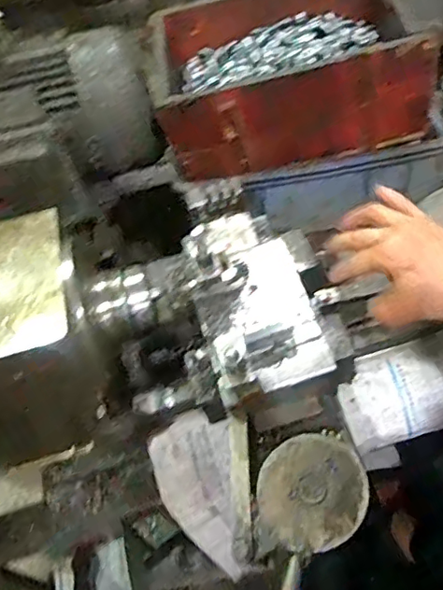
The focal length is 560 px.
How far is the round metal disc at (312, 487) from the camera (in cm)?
50.2
